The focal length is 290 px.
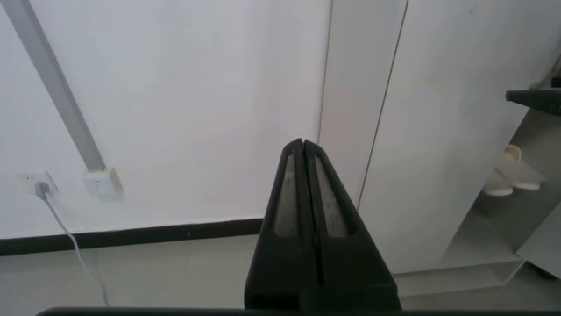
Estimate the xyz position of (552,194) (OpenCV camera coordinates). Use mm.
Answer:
(487, 61, 503)

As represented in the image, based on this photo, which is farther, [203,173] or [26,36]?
[203,173]

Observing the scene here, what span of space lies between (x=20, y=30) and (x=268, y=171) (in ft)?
1.519

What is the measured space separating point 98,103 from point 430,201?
573mm

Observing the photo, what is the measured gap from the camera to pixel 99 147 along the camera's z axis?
0.541 meters

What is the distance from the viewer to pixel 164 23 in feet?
1.454

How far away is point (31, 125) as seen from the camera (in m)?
0.502

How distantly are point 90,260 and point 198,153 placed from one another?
382 mm

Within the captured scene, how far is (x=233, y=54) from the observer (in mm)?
482

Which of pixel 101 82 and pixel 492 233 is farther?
pixel 492 233

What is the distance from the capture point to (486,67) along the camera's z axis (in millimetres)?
305

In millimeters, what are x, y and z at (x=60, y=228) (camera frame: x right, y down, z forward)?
(-492, 154, 636)

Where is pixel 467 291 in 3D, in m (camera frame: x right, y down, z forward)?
(0.429, 0.300, 0.643)

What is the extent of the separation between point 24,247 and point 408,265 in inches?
33.27

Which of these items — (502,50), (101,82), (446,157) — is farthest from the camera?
(101,82)

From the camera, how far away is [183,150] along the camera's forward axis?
22.30 inches

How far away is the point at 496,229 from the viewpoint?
2.057 feet

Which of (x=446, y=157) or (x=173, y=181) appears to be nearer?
(x=446, y=157)

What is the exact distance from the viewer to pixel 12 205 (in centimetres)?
59.0

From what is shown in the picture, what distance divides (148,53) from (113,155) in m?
0.219

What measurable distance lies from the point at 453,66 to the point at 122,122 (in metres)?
0.521

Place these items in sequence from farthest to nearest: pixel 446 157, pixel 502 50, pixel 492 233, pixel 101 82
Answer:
pixel 492 233, pixel 101 82, pixel 446 157, pixel 502 50

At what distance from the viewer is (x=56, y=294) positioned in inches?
23.84
